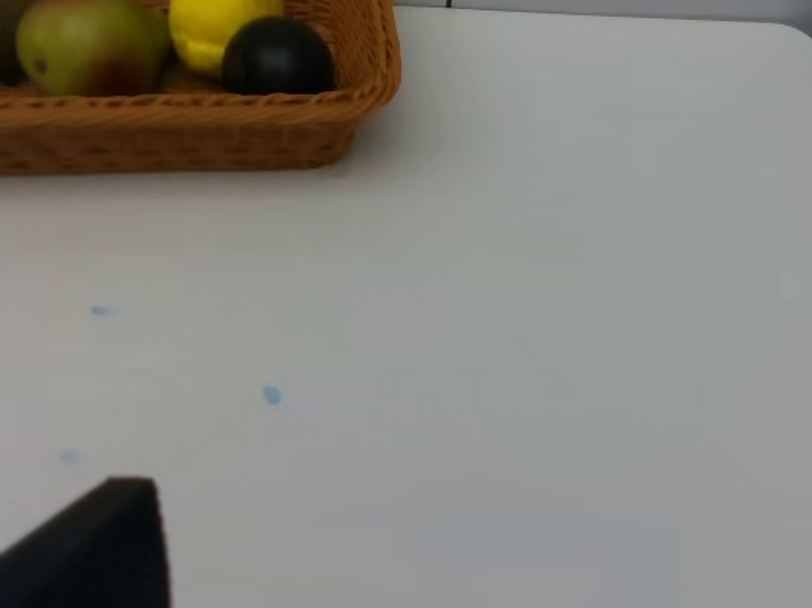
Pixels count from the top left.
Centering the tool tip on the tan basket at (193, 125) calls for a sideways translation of 155mm to the left.
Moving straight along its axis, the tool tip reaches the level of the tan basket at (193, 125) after 375mm.
